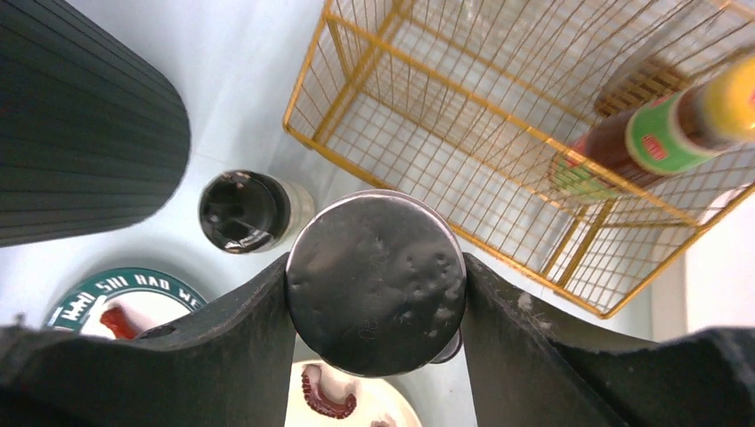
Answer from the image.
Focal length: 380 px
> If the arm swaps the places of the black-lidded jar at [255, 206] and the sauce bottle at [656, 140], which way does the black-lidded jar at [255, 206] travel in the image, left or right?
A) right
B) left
A)
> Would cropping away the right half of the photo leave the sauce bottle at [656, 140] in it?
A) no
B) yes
A)
